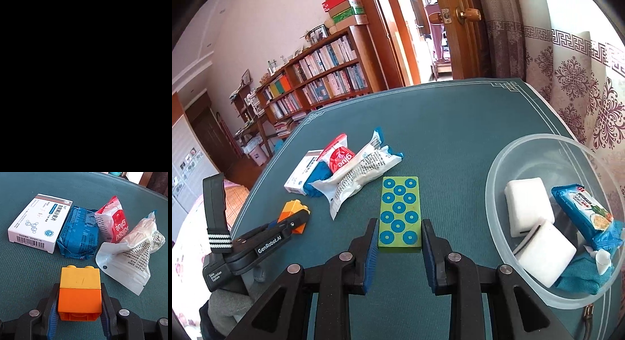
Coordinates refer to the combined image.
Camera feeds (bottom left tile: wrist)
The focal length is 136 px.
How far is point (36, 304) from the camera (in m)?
0.122
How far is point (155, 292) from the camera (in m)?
0.160
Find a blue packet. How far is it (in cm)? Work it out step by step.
Position in the image: (78, 235)
Opposite edges: (62, 229), (99, 238)
Apparent span = sqrt((99 - 62)^2 + (238 - 229)^2) = 38 px
Real span: about 4.7 cm
Depth = focal length * real span / apparent span = 136 * 4.7 / 38 = 16.8 cm
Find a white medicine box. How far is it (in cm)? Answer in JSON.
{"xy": [41, 221], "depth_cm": 16.7}
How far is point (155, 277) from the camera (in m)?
0.176
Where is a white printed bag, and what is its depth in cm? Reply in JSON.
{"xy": [132, 255], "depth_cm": 15.6}
